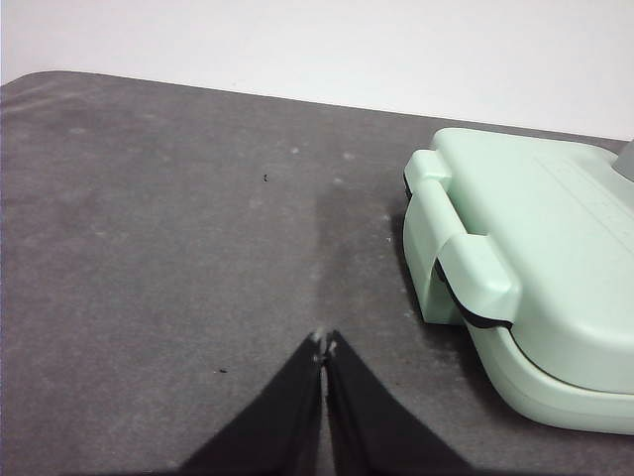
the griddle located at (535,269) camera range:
22.5 cm
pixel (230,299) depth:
30.4 cm
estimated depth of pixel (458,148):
35.4 cm
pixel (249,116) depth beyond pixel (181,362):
35.1 cm
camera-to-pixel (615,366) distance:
19.6 cm
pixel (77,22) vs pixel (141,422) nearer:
pixel (141,422)
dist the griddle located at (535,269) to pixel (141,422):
21.0 cm
